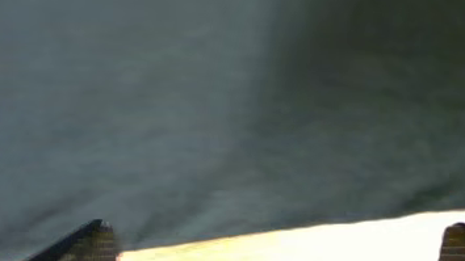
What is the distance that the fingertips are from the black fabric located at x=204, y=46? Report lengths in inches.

5

